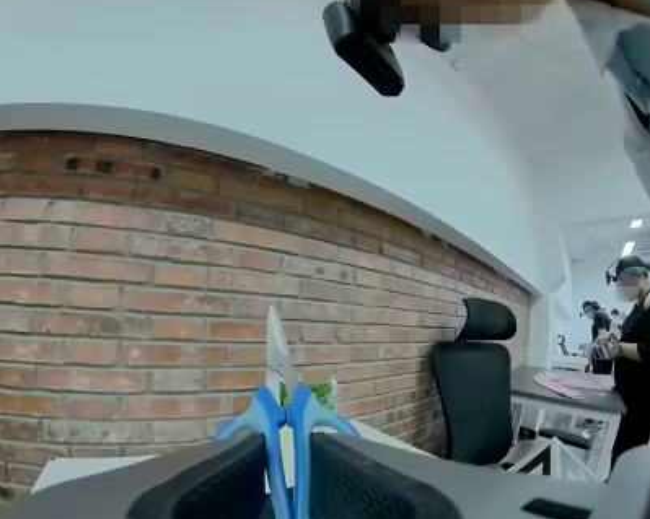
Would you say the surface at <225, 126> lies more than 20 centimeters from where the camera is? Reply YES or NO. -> YES
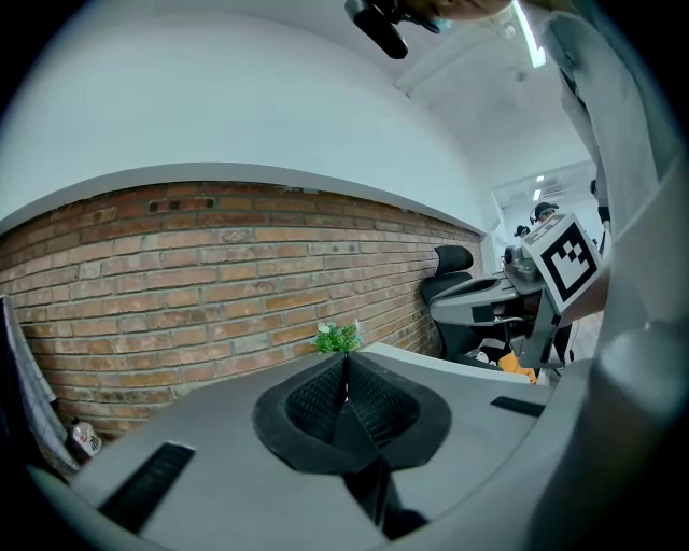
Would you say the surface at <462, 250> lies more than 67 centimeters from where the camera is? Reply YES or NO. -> YES
